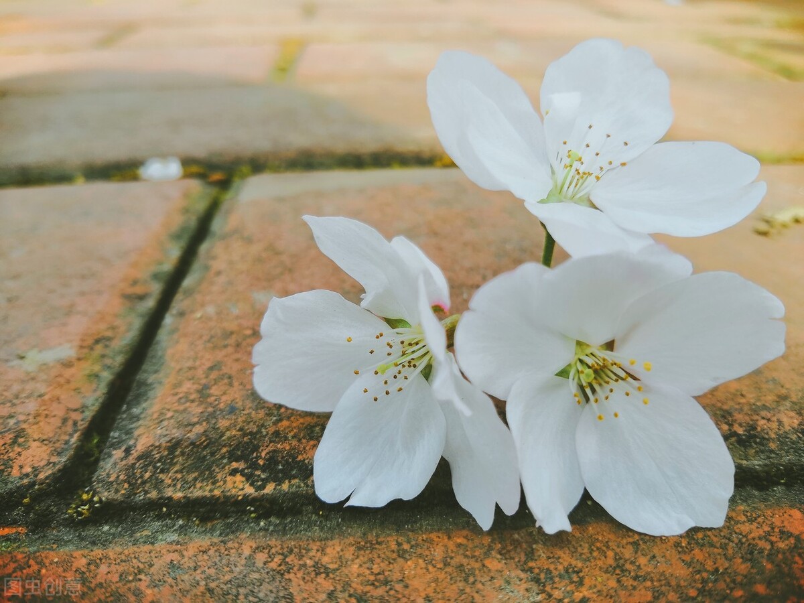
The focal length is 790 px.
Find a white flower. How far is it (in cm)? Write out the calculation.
Pixel: (588, 148)
Edge pixels: (427, 90), (755, 206)
Apparent span = √((755 - 427)² + (206 - 90)²) = 348 px
True span ≈ 4.0 cm
Distance = focal length × true span / apparent span = 790 × 4.0 / 348 = 9.1 cm
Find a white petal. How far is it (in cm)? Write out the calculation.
Pixel: (478, 449)
Edge pixels: (449, 356), (490, 526)
Apparent span = √((490 - 449)² + (526 - 356)²) = 175 px
True span ≈ 1.7 cm
Distance = focal length × true span / apparent span = 790 × 1.7 / 175 = 7.7 cm
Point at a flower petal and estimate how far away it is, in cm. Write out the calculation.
Pixel: (682, 189)
Edge pixels: (591, 198), (764, 182)
Apparent span = √((764 - 591)² + (198 - 182)²) = 174 px
True span ≈ 1.9 cm
Distance = focal length × true span / apparent span = 790 × 1.9 / 174 = 8.6 cm
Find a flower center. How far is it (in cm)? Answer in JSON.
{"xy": [603, 378], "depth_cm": 8.3}
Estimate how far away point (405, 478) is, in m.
0.079
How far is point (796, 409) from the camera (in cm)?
9.1
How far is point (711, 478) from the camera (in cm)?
7.6
